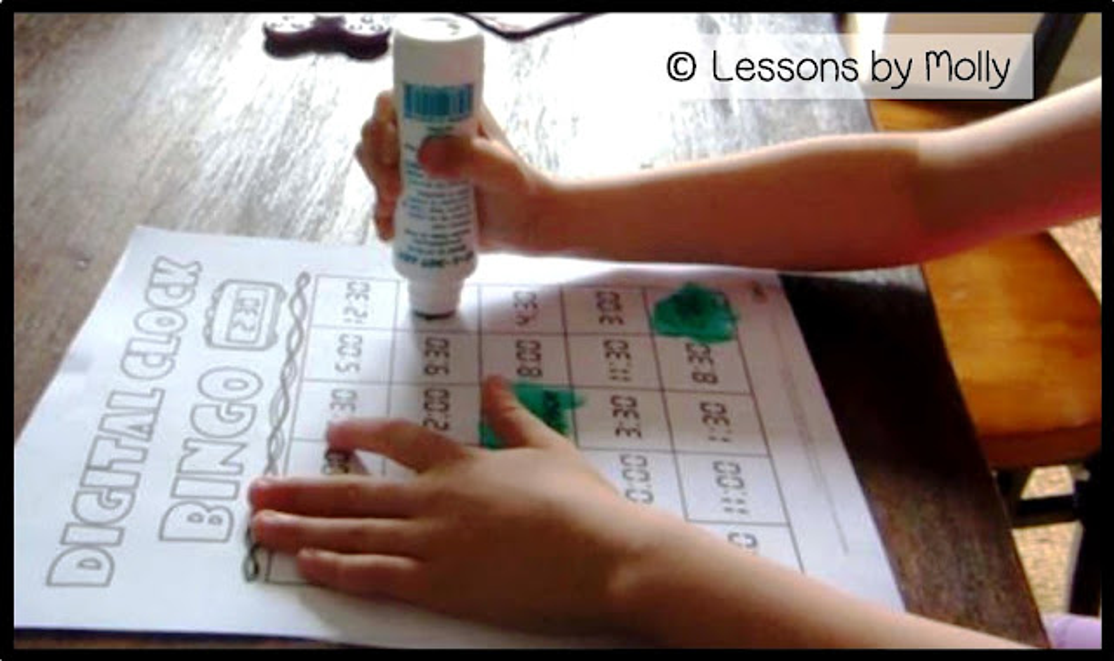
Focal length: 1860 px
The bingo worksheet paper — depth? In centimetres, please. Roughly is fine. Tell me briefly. That's 70 cm.
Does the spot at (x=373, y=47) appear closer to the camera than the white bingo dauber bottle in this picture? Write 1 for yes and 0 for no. 0
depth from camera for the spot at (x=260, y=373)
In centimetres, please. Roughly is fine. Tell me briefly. It's about 68 cm away.
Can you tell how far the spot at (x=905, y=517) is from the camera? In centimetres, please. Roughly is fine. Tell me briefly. Roughly 64 cm.
